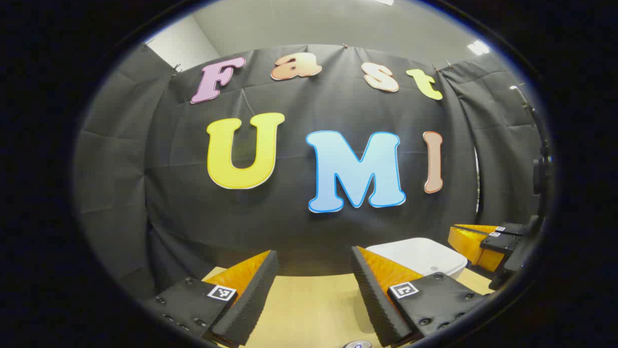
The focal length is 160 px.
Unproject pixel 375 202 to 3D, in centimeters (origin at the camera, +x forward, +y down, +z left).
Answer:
(54.5, 11.8, -24.6)

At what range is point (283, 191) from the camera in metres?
0.581

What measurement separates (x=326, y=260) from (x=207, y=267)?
630 mm

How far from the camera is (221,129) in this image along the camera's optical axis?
2.047 feet

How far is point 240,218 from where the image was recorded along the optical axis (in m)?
0.580

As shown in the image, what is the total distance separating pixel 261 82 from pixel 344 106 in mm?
444

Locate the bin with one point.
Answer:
[418, 256]

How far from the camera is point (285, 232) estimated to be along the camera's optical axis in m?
0.571

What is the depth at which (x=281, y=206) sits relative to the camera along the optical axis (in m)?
0.578

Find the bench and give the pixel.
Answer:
(307, 306)

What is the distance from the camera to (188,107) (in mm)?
667

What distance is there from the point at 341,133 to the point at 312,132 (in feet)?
0.390

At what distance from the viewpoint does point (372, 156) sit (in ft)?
1.830

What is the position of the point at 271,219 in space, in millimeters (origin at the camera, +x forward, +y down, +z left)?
(576, 198, 144)

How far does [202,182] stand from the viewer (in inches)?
23.67

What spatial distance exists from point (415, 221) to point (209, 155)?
3.116 feet

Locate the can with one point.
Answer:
(356, 347)
